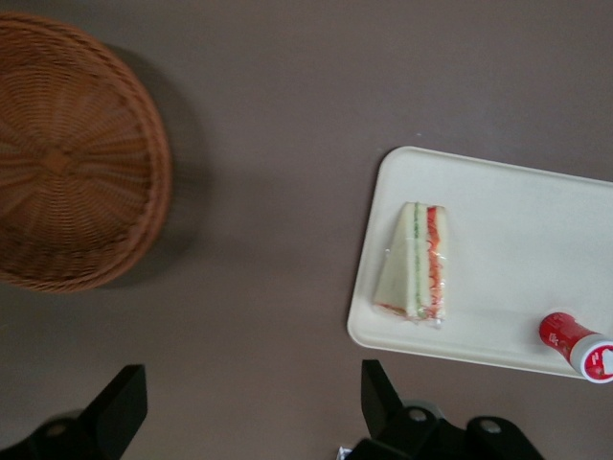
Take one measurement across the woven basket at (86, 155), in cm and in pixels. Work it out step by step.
True span ≈ 27.0 cm
Edge pixels: (85, 34), (85, 288)
Apparent span = 288 - 34 = 254 px
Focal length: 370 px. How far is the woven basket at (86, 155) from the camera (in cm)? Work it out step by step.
Distance from the camera = focal length × true span / apparent span = 370 × 27.0 / 254 = 39.3 cm
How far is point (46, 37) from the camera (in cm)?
37.0
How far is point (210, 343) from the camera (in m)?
0.505
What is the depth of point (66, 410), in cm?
52.8
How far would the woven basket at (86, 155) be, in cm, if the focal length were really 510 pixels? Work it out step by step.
Distance from the camera = focal length × true span / apparent span = 510 × 27.0 / 254 = 54.2 cm
